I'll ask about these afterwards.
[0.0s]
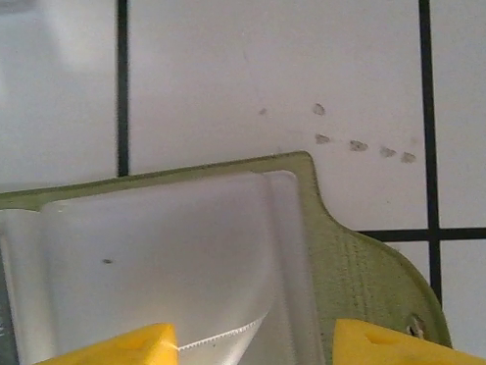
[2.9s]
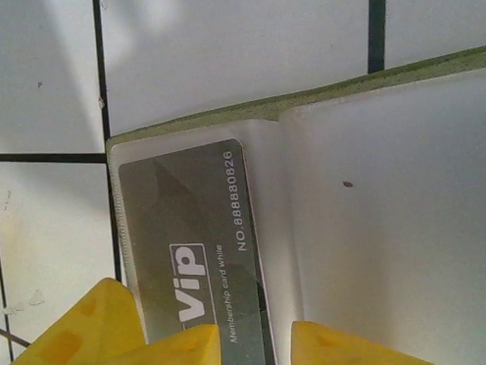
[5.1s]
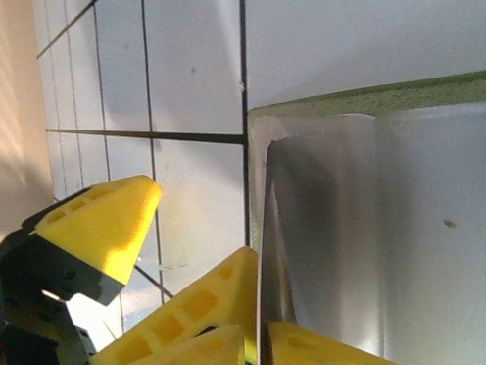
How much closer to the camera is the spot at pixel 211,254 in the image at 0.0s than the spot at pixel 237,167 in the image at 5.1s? 0.045 metres
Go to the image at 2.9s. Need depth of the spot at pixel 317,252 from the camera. 0.101 metres
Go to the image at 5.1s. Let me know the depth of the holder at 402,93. 0.096 metres
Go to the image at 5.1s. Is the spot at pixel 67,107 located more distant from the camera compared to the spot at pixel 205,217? Yep
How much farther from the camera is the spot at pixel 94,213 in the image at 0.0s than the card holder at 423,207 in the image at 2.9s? 0.027 metres
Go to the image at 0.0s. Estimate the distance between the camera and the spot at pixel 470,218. 0.127 metres
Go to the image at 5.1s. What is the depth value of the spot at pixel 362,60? 0.107 metres
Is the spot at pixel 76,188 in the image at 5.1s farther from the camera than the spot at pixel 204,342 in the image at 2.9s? Yep
